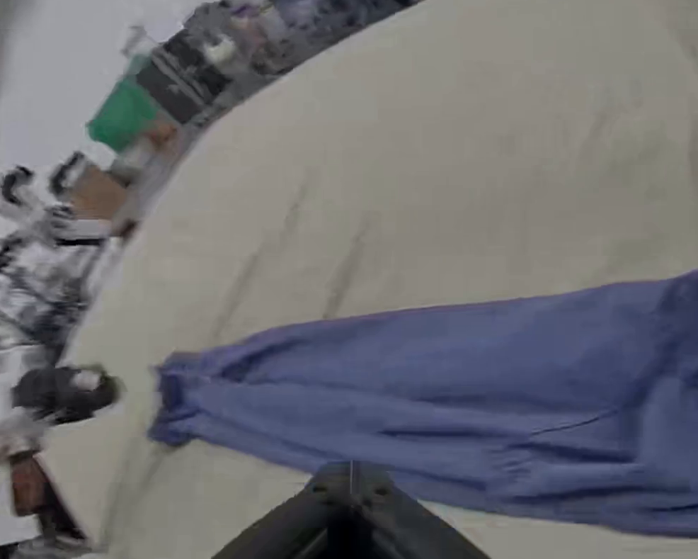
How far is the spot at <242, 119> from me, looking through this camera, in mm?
1534

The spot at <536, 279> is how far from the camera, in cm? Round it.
28

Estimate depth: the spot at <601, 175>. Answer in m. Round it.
0.29

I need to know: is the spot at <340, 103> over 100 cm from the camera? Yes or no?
No.

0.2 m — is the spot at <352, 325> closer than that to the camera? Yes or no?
No.

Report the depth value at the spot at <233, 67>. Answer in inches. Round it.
137

